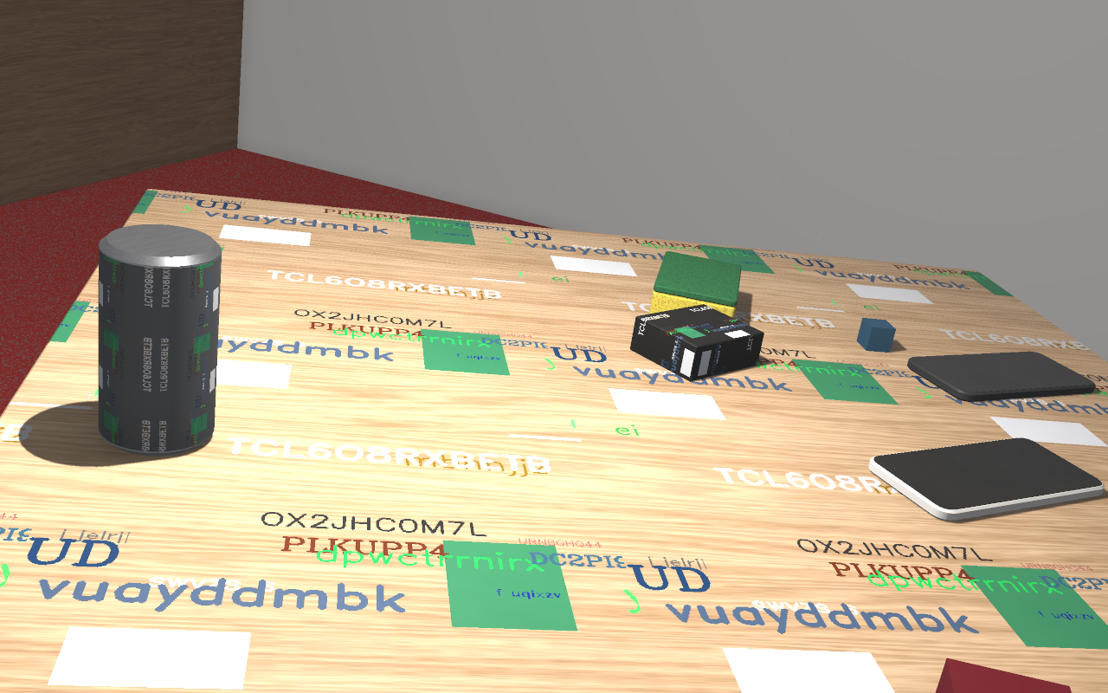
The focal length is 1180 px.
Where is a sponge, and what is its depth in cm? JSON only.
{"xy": [695, 284], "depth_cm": 101.9}
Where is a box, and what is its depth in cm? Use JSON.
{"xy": [696, 341], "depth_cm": 90.5}
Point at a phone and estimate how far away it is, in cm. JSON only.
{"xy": [1000, 376], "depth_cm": 99.5}
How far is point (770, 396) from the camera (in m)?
0.903
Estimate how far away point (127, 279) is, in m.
0.640
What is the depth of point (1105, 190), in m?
3.568
